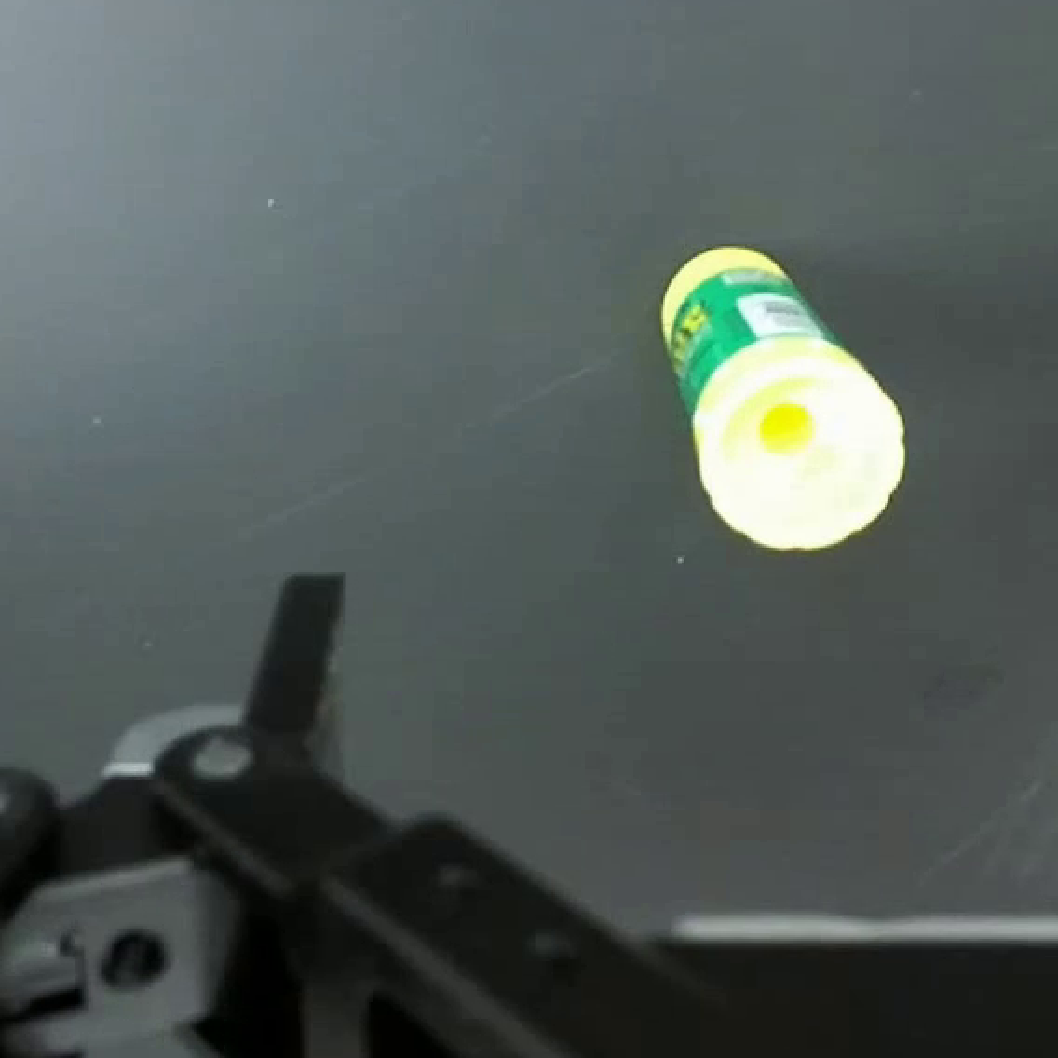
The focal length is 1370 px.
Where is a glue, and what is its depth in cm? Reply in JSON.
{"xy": [798, 418], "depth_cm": 21.6}
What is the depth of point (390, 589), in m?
0.349
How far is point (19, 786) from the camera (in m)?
0.110
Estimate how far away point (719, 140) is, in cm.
30.8
